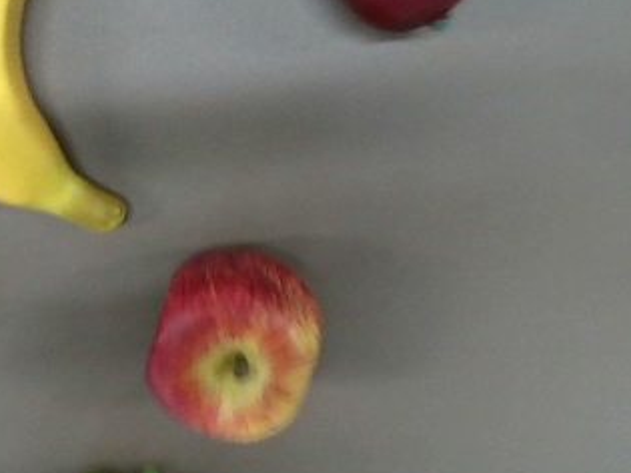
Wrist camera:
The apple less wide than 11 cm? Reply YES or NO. YES
